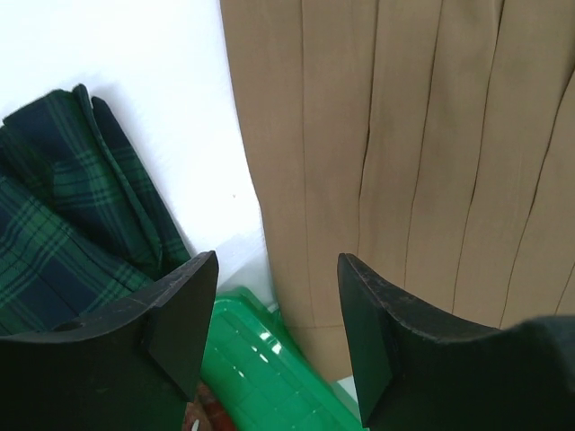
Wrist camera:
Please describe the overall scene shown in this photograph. A pleated tan fabric lies across a white surface on the right, while a folded dark green plaid fabric rests on the left. A green plastic container is partly visible at the bottom, between two black gripper fingers that extend into the view from the lower edge.
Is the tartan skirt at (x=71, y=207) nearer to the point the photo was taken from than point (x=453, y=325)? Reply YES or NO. NO.
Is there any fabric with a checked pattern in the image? Yes, there is.
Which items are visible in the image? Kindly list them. Pleated tan fabric, dark green plaid fabric, a green plastic container and two black gripper fingers on or above a white surface.
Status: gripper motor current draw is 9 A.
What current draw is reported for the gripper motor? 9 A.
